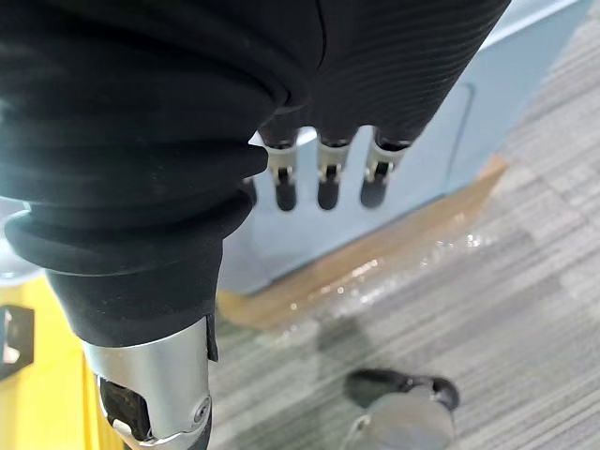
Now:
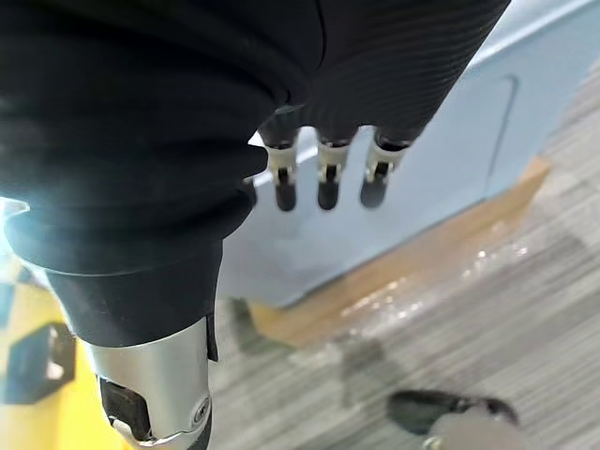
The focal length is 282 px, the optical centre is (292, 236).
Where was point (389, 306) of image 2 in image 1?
[353, 291]
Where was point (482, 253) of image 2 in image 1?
[441, 243]
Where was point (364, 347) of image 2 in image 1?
[327, 329]
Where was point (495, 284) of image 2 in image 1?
[450, 272]
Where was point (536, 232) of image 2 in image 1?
[491, 224]
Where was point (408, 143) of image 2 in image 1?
on the gripper
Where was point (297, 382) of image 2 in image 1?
[262, 362]
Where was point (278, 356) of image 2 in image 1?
[245, 338]
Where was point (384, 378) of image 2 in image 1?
[345, 358]
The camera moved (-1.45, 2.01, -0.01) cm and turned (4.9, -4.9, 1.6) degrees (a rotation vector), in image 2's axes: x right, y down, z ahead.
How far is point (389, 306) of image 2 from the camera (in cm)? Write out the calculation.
Match in image 1: (353, 291)
Lens distortion: small
Without the rotation = (353, 291) rotated by (-4.9, 4.9, -1.6) degrees = (382, 316)
Disparity in y = 316 − 306 = 10 px
Pixels from centre = 316 − 236 = 80 px
Depth = (focal length × move down − pixels from centre × move ahead) ÷ disparity = (282 × 2.01 − 80 × (-0.01)) ÷ 10 = (566.82 − (-0.8)) ÷ 10 = 567.62 ÷ 10 = 56.8 cm
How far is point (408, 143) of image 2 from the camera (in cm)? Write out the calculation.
Match in image 1: it moves with the camera, so can't triangulate
Depth by eye ≈ 11.2 cm
